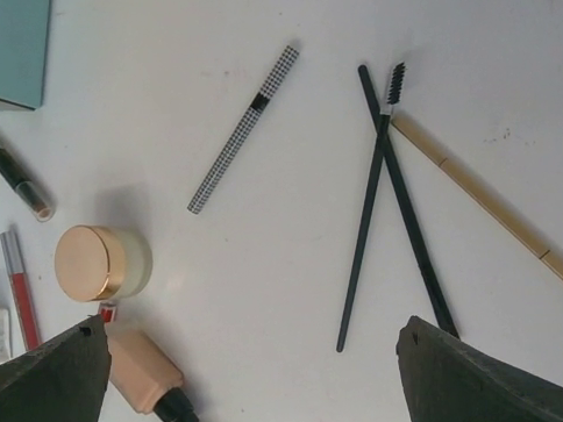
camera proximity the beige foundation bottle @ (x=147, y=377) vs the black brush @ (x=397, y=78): black brush
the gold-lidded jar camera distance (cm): 35
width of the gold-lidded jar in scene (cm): 7
